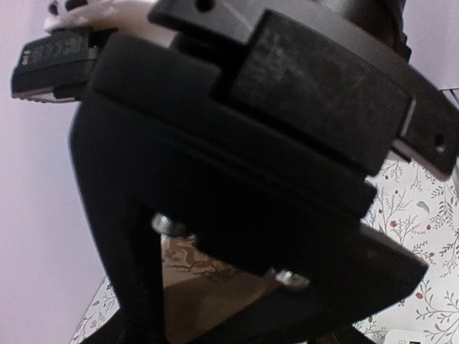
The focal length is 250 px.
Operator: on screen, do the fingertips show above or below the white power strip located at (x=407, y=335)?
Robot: Above.
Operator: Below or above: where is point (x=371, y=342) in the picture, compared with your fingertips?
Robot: Below.
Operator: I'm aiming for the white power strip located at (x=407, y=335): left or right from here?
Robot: Right.
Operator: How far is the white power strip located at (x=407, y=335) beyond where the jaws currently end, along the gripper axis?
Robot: 3 cm.
